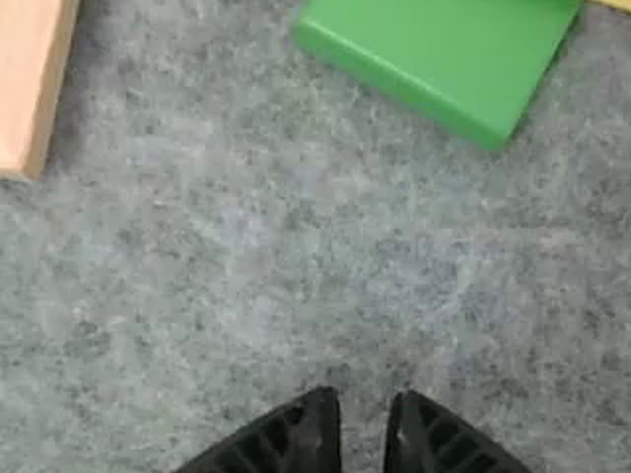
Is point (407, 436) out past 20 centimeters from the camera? no
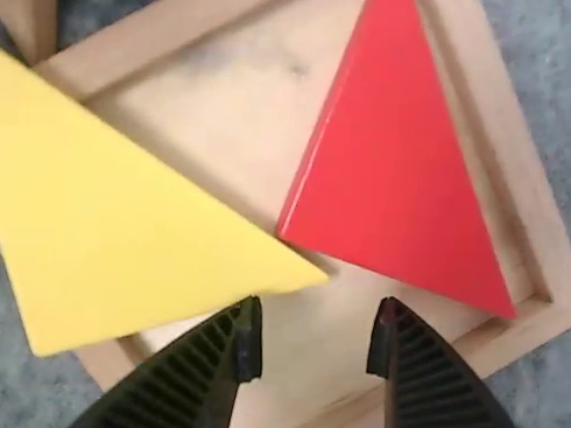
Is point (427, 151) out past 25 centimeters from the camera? no
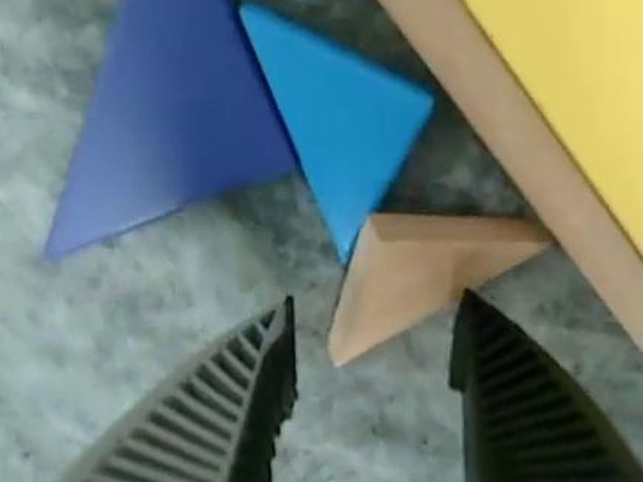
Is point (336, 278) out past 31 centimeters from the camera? no
